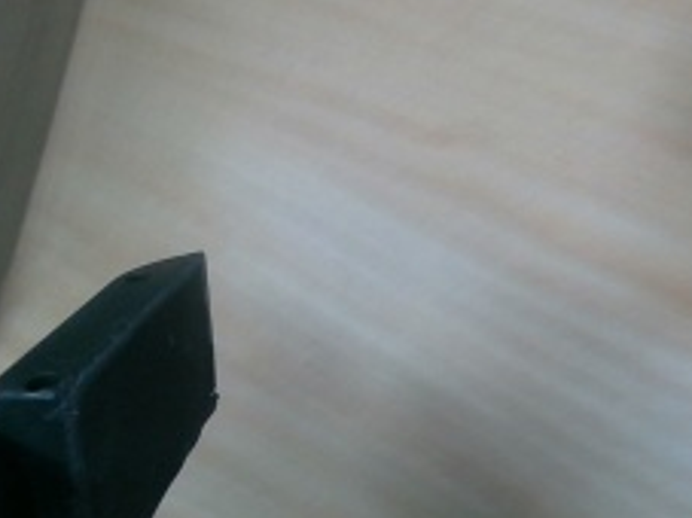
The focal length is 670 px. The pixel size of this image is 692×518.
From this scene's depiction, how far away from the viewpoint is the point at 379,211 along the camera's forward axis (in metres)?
0.174

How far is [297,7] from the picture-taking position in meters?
0.216

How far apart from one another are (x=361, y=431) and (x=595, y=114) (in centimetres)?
11.2

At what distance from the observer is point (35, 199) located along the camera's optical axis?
185 millimetres

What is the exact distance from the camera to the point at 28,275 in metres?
0.173

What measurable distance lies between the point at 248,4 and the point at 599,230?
0.436 ft

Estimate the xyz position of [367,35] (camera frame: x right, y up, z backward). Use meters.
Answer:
(0.007, 0.070, -0.207)

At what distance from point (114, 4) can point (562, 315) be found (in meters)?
0.173

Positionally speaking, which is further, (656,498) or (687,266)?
(687,266)

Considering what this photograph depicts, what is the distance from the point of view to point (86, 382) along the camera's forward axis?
0.064 meters

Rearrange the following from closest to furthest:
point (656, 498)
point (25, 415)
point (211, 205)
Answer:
1. point (25, 415)
2. point (656, 498)
3. point (211, 205)

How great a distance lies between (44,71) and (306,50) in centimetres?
7.9

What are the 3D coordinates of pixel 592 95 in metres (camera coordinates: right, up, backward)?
(0.072, 0.048, -0.188)

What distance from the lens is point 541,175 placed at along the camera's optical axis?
0.576 feet

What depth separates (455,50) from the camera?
0.201 metres

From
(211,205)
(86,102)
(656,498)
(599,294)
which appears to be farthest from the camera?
(86,102)

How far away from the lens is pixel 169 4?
0.221 metres

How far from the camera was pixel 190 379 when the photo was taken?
85 millimetres

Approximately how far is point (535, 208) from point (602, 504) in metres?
0.074

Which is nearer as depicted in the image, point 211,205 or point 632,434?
point 632,434

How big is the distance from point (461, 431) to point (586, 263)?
0.175 feet

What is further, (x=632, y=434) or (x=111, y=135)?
(x=111, y=135)

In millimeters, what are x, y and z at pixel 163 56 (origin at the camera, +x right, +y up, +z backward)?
(-55, 62, -209)
